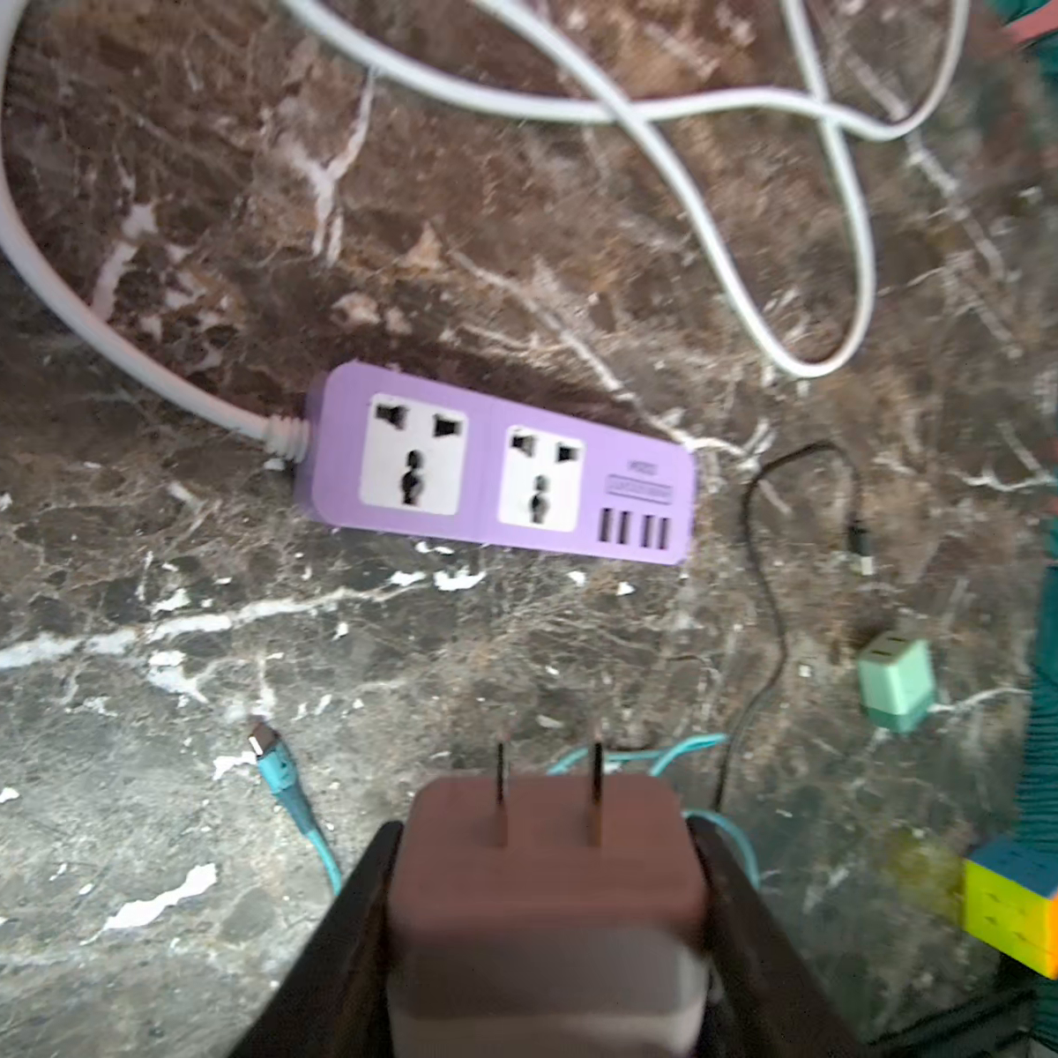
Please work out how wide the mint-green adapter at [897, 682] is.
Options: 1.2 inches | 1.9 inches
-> 1.9 inches
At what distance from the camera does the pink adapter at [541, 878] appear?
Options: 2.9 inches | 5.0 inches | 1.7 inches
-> 2.9 inches
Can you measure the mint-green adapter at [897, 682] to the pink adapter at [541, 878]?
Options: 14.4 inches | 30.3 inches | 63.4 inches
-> 14.4 inches
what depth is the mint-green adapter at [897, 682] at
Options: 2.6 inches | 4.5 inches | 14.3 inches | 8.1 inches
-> 14.3 inches
